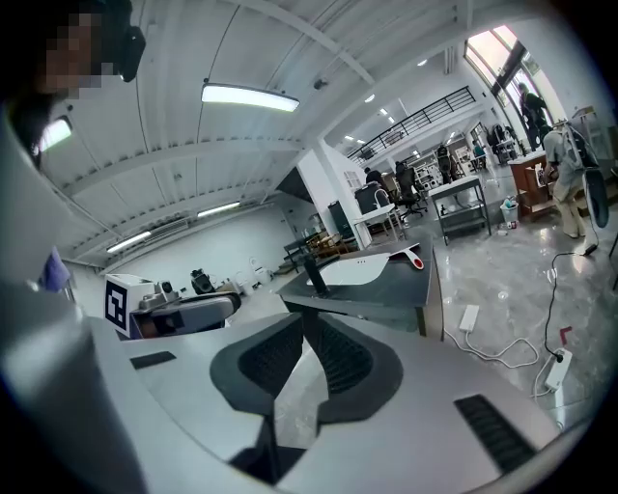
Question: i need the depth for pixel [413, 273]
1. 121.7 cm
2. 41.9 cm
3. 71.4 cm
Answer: 2.

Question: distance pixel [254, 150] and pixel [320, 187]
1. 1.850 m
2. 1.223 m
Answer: 1.

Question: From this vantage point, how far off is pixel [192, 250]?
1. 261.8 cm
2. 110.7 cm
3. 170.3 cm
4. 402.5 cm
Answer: 4.

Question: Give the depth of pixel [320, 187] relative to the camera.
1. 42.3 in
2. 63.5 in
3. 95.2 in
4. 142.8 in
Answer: 4.

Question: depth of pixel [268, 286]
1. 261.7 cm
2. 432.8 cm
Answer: 2.

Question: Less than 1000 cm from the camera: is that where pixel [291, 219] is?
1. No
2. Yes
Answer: 2.

